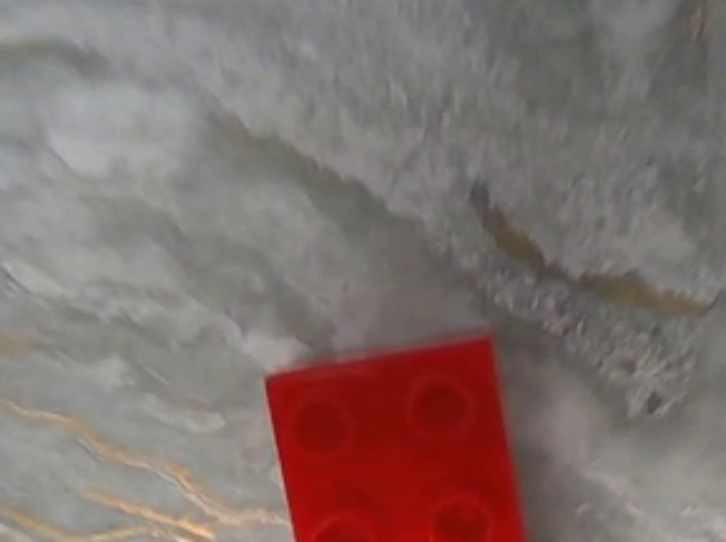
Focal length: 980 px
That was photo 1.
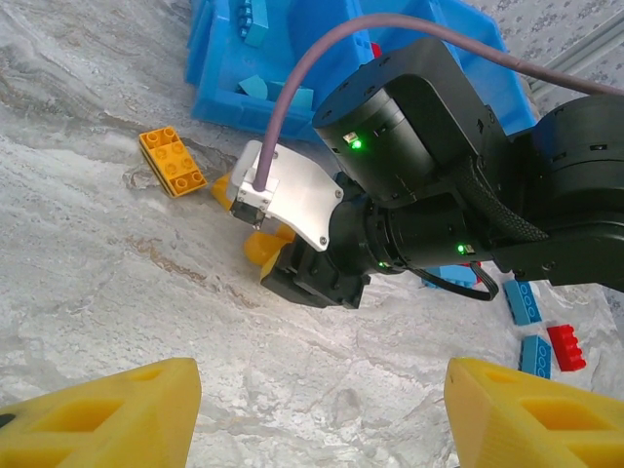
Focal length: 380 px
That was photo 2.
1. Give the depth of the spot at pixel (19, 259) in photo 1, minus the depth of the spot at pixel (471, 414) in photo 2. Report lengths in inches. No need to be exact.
3 in
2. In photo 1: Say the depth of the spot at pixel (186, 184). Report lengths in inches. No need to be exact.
6 in
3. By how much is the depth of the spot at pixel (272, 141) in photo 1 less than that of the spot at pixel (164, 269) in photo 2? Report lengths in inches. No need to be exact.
6 in
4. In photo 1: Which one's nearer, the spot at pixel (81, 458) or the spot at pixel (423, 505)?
the spot at pixel (423, 505)
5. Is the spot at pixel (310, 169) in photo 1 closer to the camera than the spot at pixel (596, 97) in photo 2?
yep
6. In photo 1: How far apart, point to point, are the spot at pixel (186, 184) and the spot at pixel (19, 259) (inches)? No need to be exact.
1 in
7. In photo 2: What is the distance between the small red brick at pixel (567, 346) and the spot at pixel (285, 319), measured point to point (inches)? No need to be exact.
17 in
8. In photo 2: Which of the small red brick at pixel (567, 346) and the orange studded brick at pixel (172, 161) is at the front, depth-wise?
the orange studded brick
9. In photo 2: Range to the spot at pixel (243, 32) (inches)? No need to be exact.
17 in
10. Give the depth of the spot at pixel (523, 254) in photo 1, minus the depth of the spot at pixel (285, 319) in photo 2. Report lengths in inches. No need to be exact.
-8 in
